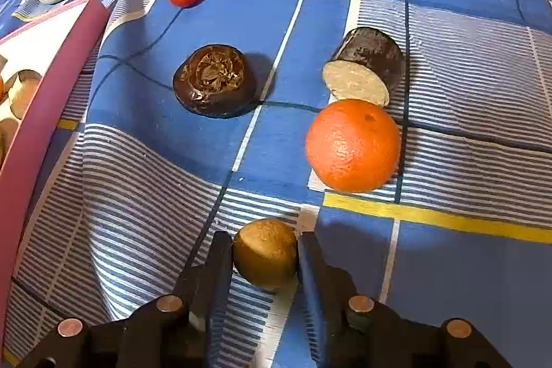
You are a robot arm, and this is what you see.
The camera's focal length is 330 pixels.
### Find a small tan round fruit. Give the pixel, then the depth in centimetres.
(265, 253), 11.2 cm

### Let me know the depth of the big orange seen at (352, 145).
roughly 11.7 cm

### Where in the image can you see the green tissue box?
green tissue box not found

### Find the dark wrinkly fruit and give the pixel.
(215, 80)

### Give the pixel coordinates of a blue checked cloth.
(484, 111)

